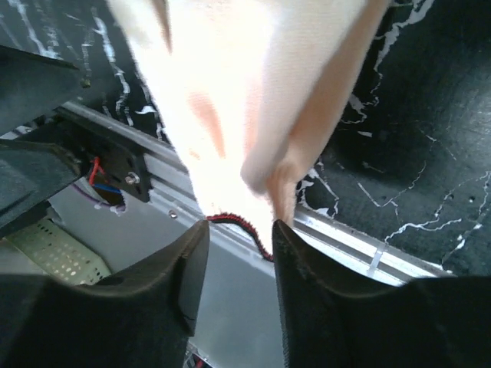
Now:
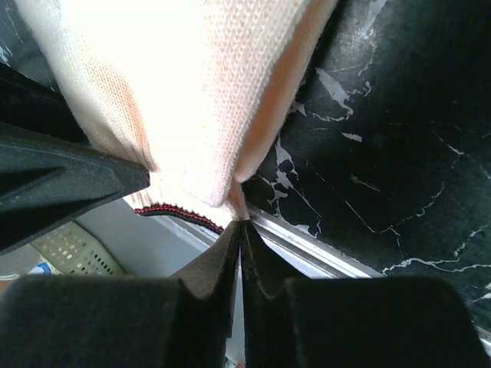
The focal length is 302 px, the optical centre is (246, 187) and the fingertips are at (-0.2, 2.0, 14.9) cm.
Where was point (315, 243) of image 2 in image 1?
[331, 224]
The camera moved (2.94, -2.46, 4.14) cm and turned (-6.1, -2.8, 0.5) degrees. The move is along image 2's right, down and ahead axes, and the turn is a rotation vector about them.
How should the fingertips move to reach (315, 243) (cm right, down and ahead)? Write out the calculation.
In image 1: (331, 224)
Lens distortion: small
Corrected for the turn = (331, 224) rotated by (6.1, 2.8, -0.5) degrees = (347, 191)
Parallax in y = 191 - 243 = -52 px
Pixels from centre = 191 - 187 = 4 px
Depth = (focal length * move down - pixels from centre * move ahead) / parallax = (302 * (-2.46) - 4 * 4.14) / (-52) = (-742.92 - 16.56) / (-52) = -759.48 / (-52) = 14.6 cm
Right of the camera = (x - centre x) * depth / focal length = (315 - 246) * 14.6 / 302 = 3.3 cm
Down from the camera = (y - centre y) * depth / focal length = (243 - 187) * 14.6 / 302 = 2.7 cm
From the fingertips = (right, down, depth) - fingertips = (3.3, 2.7, 14.6) - (-0.2, 2.0, 14.9) = (3.5, 0.7, -0.3) cm
Between the fingers? maybe
